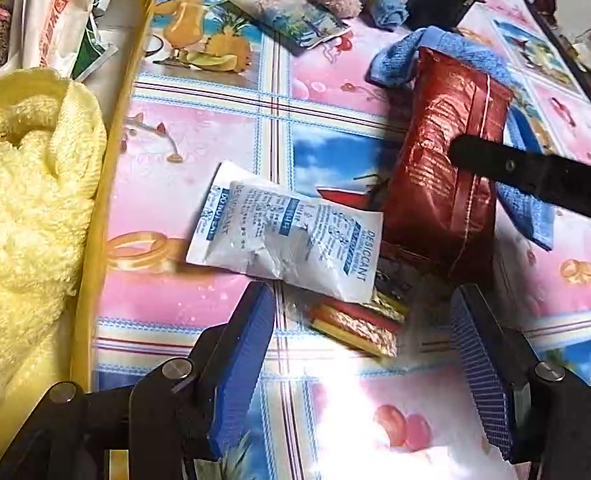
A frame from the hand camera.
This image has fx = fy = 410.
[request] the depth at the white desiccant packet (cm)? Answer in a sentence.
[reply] Looking through the camera, the white desiccant packet is about 17.6 centimeters away.
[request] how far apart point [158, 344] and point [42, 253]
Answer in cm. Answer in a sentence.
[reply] The direct distance between point [158, 344] and point [42, 253] works out to 6.4 centimeters.
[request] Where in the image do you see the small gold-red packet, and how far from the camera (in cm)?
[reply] [360, 319], 18.3 centimeters
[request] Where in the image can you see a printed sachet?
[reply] [294, 16]
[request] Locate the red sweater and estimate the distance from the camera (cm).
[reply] There isn't a red sweater in this view.
